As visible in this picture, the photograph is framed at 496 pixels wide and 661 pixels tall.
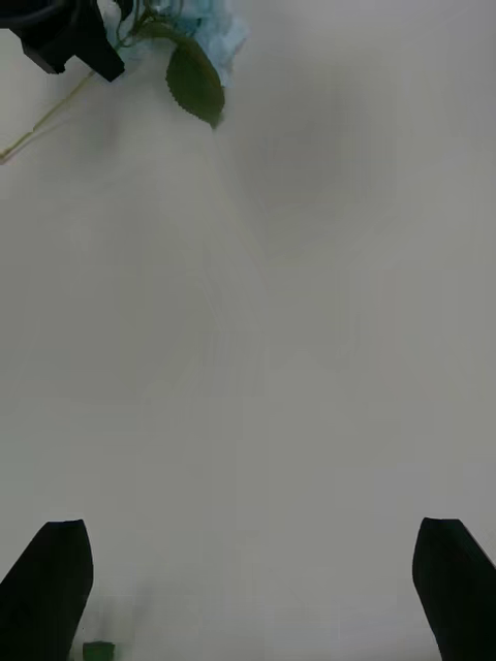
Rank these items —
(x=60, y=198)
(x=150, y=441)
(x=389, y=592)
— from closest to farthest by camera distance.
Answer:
(x=389, y=592) → (x=150, y=441) → (x=60, y=198)

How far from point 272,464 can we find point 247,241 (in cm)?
17.7

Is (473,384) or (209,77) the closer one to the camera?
(473,384)

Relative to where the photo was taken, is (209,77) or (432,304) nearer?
(432,304)

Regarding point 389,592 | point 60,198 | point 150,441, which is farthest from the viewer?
point 60,198

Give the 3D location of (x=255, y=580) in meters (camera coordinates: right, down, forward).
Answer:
(0.010, 0.182, 0.294)

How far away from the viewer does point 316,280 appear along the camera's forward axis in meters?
0.313

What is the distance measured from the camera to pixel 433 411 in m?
0.277

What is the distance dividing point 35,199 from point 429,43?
37.9cm

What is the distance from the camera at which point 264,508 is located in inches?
11.82

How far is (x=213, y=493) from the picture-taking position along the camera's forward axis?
1.026 ft

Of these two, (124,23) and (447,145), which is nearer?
(447,145)

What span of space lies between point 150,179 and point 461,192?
259mm

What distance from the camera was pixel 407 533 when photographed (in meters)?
0.270

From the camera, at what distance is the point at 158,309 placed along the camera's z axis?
349 mm

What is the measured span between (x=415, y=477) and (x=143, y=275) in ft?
0.878

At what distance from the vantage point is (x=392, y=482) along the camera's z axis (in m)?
0.278

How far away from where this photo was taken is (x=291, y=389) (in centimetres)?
30.7

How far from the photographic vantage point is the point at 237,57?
0.363m

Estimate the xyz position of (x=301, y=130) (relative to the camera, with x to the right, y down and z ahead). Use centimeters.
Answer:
(4.9, -16.7, 33.4)

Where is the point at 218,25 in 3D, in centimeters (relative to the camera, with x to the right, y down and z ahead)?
(-2.1, -27.4, 35.8)

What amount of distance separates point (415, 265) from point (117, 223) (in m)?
0.260

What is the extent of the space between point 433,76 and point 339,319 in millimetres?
202
